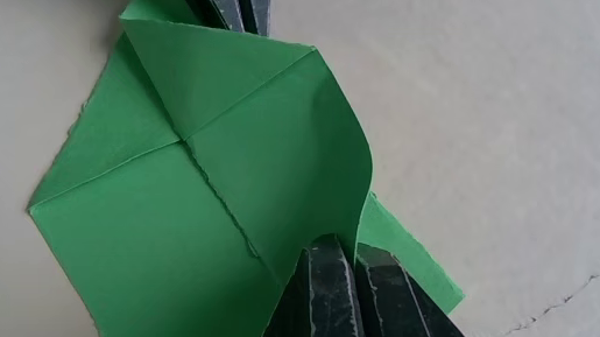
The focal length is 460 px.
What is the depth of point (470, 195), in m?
0.122
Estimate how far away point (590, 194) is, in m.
0.128
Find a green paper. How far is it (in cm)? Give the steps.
Location: (216, 153)
Endpoints: (71, 279), (352, 113)
Size in the image = √((352 − 71)² + (279 − 113)²) = 326 px
True size ≈ 7.8 cm
Depth = focal length × true size ÷ size in the image = 460 × 7.8 ÷ 326 = 11.0 cm
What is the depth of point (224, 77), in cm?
12.2
